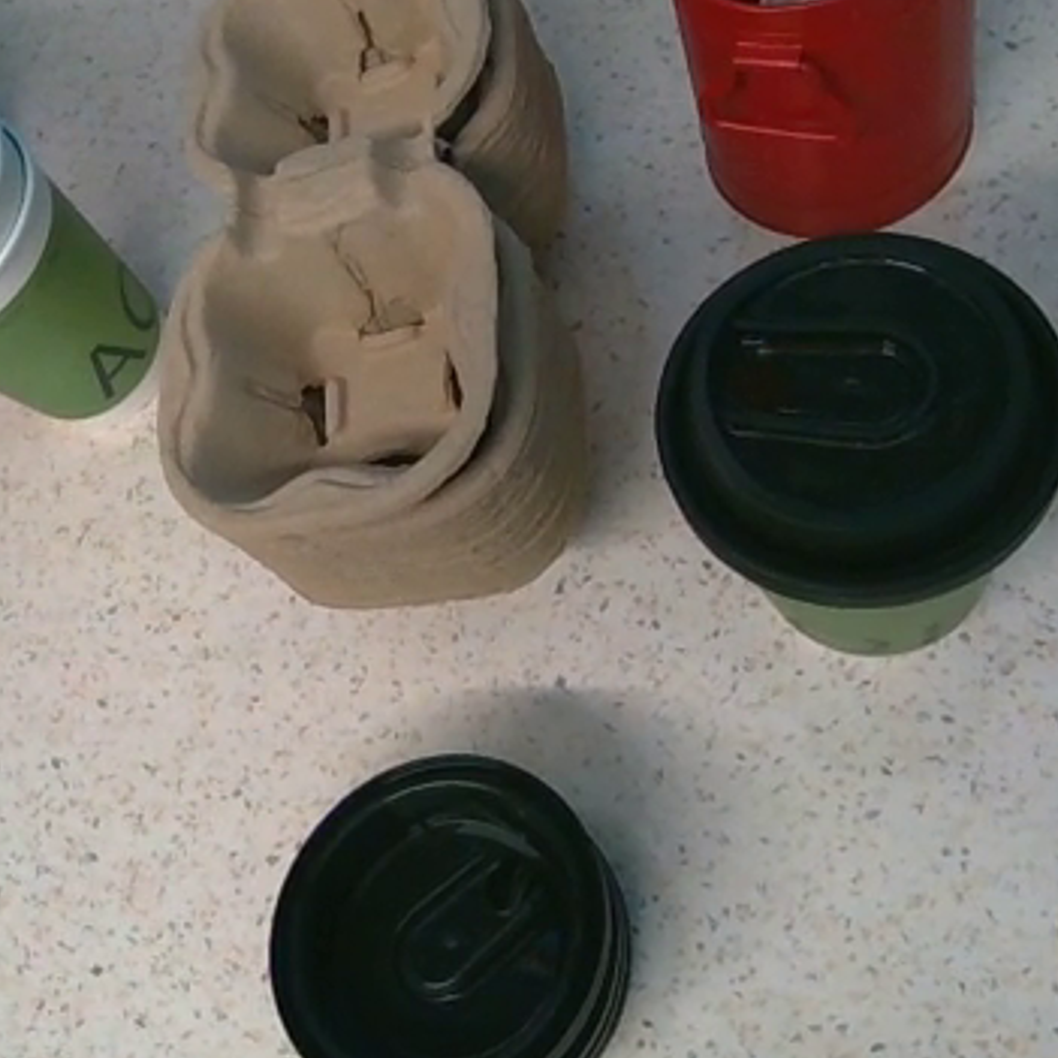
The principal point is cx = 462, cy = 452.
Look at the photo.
Prompt: Determine the 3D coordinates of the brown moulded-pulp cup carriers in the camera frame, defined as x right, y down, z forward, and express them in cm.
Response: (-2.9, -4.0, 36.3)

Prompt: What is the camera-relative position of the takeout coffee, in cm, with the axes x right, y down, z forward?
Response: (8.5, -0.5, 24.7)

